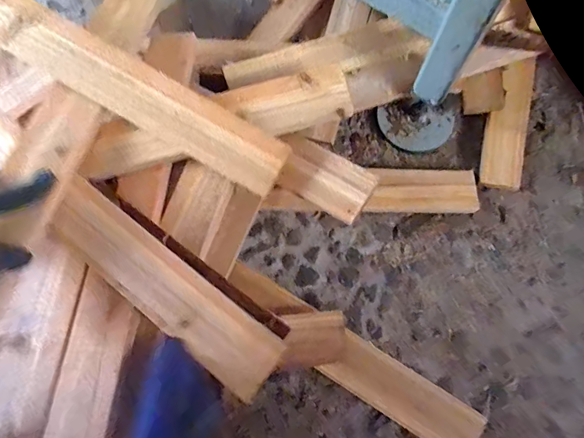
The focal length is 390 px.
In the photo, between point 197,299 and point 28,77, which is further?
point 28,77

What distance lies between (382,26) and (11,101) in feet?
1.653

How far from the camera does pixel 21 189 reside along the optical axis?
0.372m

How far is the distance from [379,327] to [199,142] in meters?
0.321

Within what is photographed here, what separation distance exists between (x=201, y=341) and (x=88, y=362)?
0.383 feet

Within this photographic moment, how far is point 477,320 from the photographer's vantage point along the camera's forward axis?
51.6 centimetres

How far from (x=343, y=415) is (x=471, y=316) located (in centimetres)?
20.9

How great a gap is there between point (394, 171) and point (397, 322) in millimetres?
207

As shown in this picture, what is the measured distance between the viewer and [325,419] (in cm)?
48.1

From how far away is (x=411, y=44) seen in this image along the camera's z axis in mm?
520

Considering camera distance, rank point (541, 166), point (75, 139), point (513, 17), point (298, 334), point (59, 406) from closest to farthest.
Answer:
point (59, 406) < point (75, 139) < point (298, 334) < point (513, 17) < point (541, 166)

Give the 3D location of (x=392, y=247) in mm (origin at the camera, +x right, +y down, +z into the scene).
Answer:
(139, 39, 544)

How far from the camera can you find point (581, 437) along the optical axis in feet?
1.550

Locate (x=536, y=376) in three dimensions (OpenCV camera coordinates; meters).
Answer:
(0.309, 0.200, 0.497)

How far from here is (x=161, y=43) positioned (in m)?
0.510

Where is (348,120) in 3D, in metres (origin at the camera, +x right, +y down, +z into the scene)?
(0.085, -0.148, 0.589)

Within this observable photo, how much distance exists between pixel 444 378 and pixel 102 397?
1.277ft

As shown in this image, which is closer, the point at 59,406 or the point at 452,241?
the point at 59,406

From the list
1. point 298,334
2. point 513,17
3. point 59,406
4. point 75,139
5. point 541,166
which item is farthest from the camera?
point 541,166

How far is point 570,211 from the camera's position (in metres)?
0.544

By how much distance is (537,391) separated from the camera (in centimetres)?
49.3

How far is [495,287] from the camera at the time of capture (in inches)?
20.69

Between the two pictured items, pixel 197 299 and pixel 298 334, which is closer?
pixel 197 299
